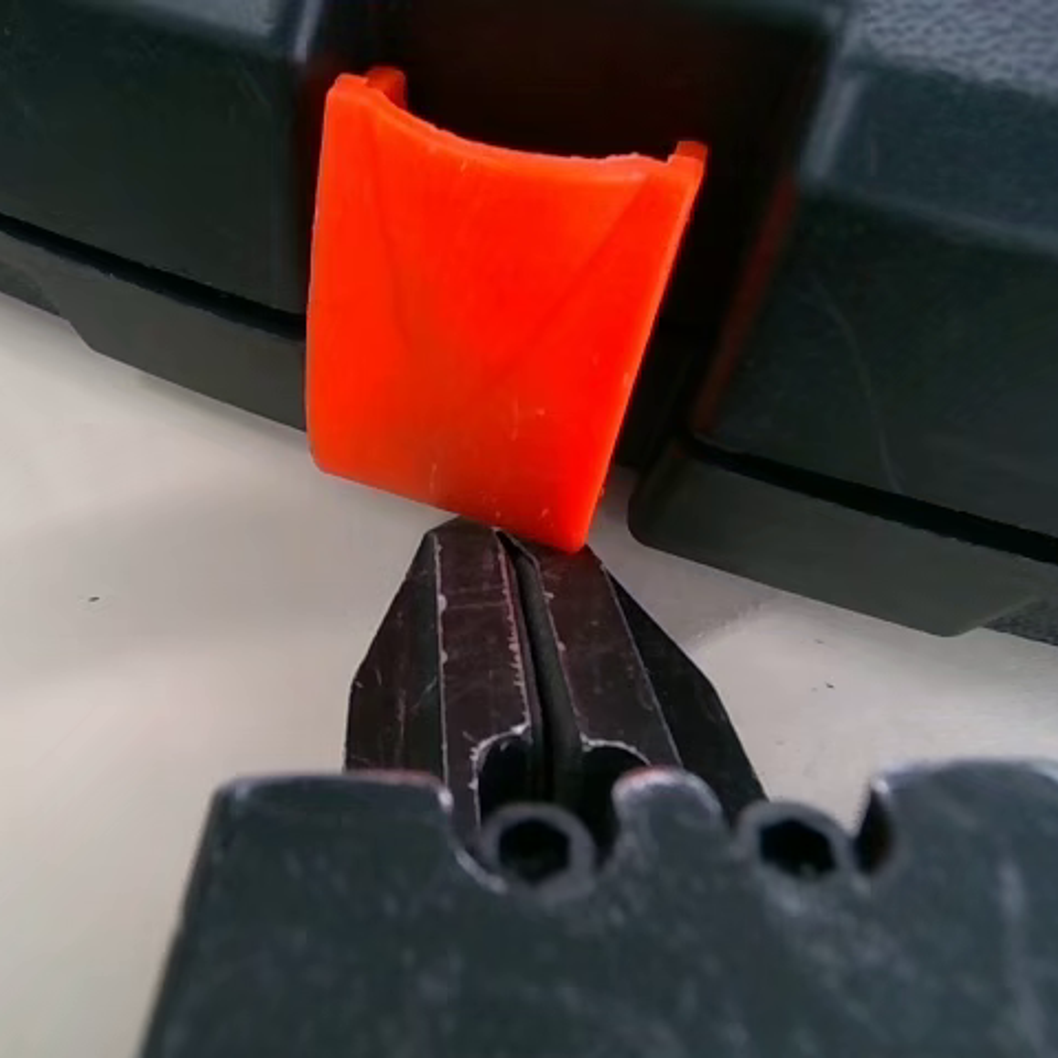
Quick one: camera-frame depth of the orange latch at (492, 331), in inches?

2.6 inches.

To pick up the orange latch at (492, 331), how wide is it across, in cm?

2.6 centimetres.

